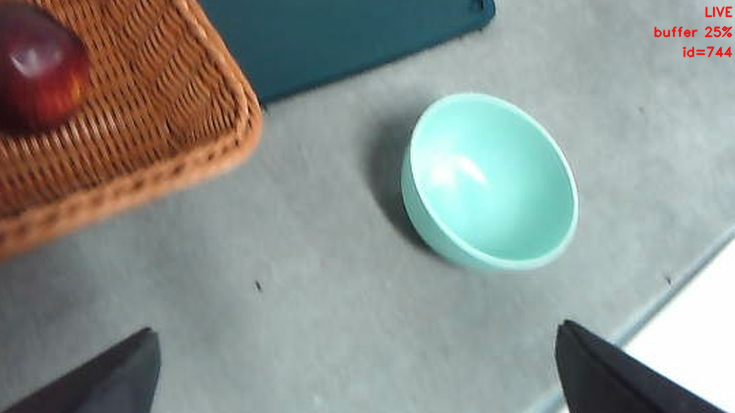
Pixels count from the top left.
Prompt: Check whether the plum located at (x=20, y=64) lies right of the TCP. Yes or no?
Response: No

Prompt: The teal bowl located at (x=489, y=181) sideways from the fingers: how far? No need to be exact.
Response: 4 inches right

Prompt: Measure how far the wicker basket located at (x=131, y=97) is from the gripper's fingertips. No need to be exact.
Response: Around 12 inches

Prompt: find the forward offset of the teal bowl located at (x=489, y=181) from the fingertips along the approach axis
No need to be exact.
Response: Around 13 inches

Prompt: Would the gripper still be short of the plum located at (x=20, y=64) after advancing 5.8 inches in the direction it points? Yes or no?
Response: Yes

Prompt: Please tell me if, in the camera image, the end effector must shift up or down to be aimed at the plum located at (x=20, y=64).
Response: Up

